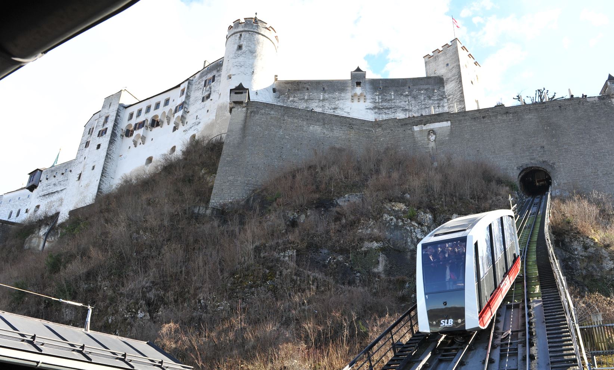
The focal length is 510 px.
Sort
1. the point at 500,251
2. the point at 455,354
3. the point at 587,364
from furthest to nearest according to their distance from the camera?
the point at 500,251, the point at 455,354, the point at 587,364

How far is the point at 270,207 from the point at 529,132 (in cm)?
1607

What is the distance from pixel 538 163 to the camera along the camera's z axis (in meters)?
29.0

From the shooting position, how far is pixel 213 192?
1141 inches

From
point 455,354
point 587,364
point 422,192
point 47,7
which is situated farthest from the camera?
point 422,192

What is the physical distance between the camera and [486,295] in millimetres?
11531

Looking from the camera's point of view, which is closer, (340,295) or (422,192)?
(340,295)

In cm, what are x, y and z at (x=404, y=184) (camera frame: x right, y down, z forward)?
(498, -3, 2602)

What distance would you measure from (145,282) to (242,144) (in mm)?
11335

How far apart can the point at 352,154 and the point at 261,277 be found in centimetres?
1284

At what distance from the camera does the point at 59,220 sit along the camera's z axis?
43.6 metres

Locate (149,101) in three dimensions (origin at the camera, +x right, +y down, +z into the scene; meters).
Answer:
(-14.67, -7.78, 47.34)

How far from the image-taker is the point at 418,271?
40.0 ft

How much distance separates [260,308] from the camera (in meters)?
18.3

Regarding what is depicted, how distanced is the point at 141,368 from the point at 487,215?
31.9ft

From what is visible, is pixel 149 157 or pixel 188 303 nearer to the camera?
pixel 188 303

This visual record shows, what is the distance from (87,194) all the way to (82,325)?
2601 centimetres

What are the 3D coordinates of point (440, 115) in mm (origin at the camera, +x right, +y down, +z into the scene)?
(8383, -4350, 31891)

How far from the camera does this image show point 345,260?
21141 millimetres

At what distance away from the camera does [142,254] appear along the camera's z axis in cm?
2409

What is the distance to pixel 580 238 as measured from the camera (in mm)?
20844

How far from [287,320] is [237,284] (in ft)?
11.9

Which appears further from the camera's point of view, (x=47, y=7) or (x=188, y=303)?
(x=188, y=303)
